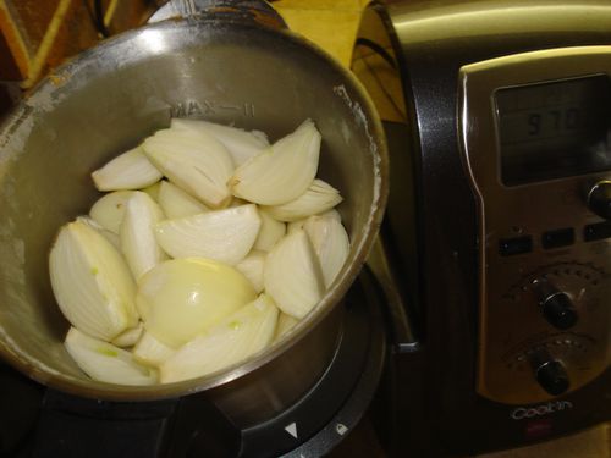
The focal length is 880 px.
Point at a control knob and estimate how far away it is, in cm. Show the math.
Position in the image: (555, 305)
Edge pixels: (537, 280), (571, 326)
Size in pixels = sqrt((571 - 537)^2 + (326 - 280)^2) = 57 px
True size ≈ 3.1 cm
Distance = focal length * true size / size in pixels = 880 * 3.1 / 57 = 47.9 cm
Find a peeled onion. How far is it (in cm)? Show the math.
Position in the image: (92, 282)
Edge pixels: (65, 225), (116, 335)
Size in pixels = sqrt((116 - 65)^2 + (335 - 225)^2) = 121 px
True size ≈ 6.7 cm
Distance = focal length * true size / size in pixels = 880 * 6.7 / 121 = 48.7 cm
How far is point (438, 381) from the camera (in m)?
0.511
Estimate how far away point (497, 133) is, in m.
0.464
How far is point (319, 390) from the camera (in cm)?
50.2
